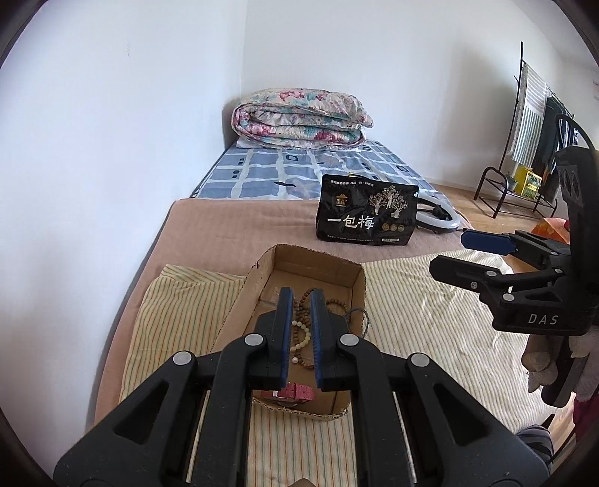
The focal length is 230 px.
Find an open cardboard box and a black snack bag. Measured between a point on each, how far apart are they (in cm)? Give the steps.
Open cardboard box: pixel (354, 279), depth ≈ 40.3 cm
Black snack bag: pixel (367, 212), depth ≈ 51.1 cm
Difference in the image plane ≈ 14.4 cm
Depth difference = 51.1 - 40.3 = 10.8 cm
Distance = √(difference in the image plane² + depth difference²) = √(14.4² + 10.8²) = 18.0 cm
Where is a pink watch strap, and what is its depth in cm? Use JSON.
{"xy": [294, 392], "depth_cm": 21.2}
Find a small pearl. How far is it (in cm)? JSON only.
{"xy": [295, 360], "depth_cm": 29.4}
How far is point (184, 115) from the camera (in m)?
0.57
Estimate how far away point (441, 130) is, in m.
1.56
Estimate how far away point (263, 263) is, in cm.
38.7
